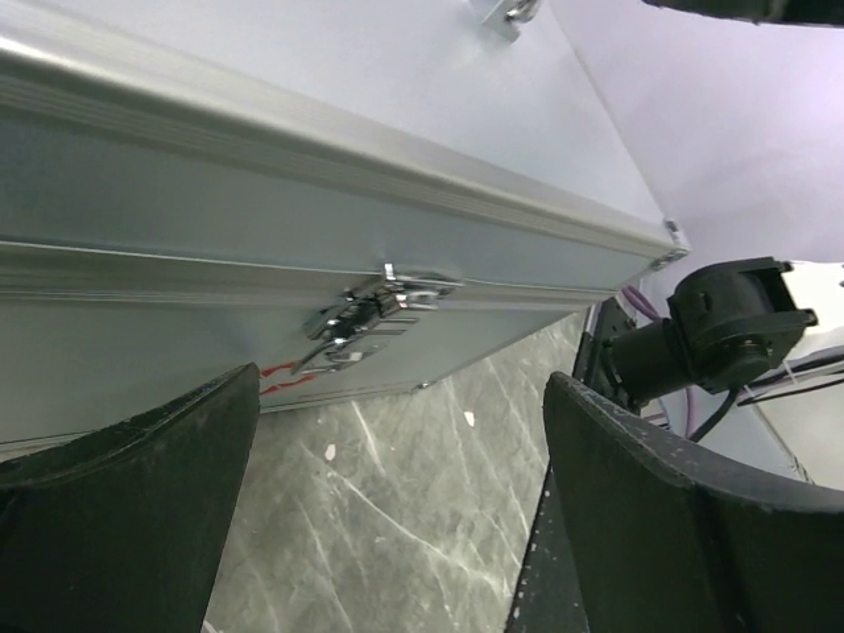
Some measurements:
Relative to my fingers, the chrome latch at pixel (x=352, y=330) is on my left.
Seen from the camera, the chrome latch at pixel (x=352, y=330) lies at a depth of 13.6 cm.
